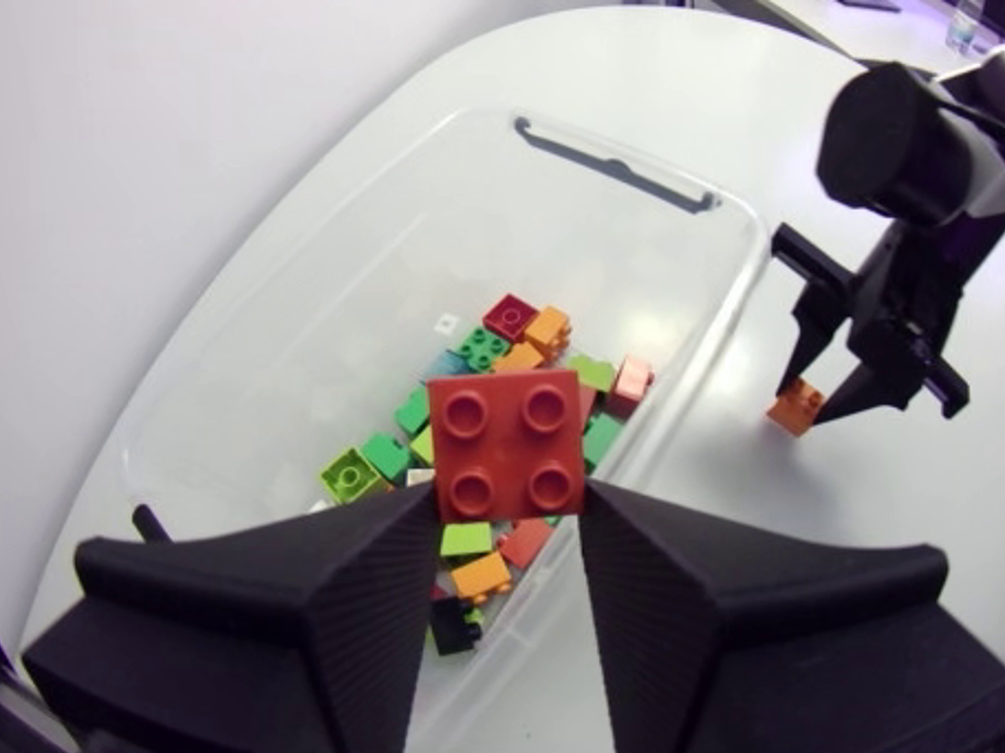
Q: If a tracker's offset is estimated x minus true x (rightward positive), and it put the estimate on the orange brick at pixel 792,410 when the truth was the red duplo brick at pixel 503,417, is the offset negative or positive?
A: positive
Q: Should the photographer's focus distance for the orange brick at pixel 792,410 be set nearer or farther compared with that for the red duplo brick at pixel 503,417?
A: farther
Q: To keep the orange brick at pixel 792,410 in view, which half of the photo should you cover, the right or left?
A: left
Q: If a robot cleared objects in order of distance from the camera, nearest first, would the orange brick at pixel 792,410 be cleared before the red duplo brick at pixel 503,417?
A: no
